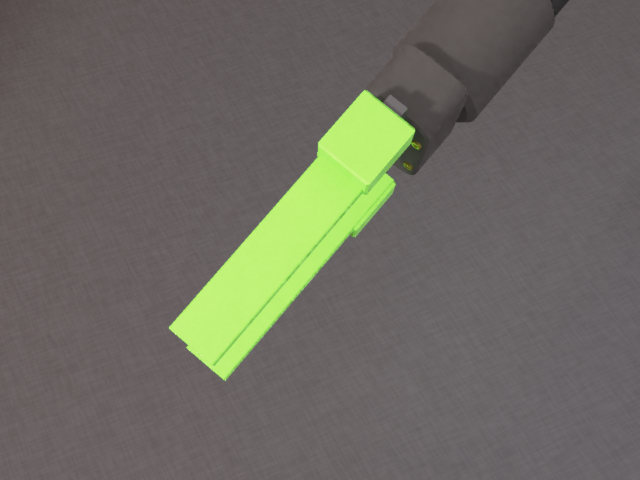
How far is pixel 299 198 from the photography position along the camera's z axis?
1.444 ft

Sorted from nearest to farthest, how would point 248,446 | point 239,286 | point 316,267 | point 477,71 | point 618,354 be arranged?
point 239,286 → point 477,71 → point 316,267 → point 248,446 → point 618,354

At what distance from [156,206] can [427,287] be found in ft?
0.768

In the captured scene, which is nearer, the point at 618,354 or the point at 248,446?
the point at 248,446

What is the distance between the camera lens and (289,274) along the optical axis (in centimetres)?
43.4

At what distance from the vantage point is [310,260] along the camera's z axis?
0.509 meters

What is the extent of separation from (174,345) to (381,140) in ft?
1.368

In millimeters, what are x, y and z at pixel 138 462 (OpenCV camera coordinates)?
(-126, 154, 748)

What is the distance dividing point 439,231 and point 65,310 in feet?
1.009

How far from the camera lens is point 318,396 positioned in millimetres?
789

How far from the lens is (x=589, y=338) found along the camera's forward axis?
0.833 meters

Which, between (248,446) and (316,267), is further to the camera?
(248,446)

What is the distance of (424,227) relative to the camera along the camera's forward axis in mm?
897

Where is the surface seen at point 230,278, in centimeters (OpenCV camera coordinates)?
(-3.6, 1.5, 43.3)

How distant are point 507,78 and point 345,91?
0.514m

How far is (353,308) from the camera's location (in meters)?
0.841

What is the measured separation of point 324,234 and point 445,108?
77 mm

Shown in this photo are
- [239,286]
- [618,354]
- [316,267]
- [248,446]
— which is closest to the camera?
[239,286]

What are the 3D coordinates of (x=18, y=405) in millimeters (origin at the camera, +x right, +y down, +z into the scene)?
(-215, 118, 772)

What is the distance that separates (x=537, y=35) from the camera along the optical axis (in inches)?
19.27

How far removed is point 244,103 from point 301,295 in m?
0.222

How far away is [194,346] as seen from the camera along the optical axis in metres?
0.427

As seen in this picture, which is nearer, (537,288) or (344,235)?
(344,235)
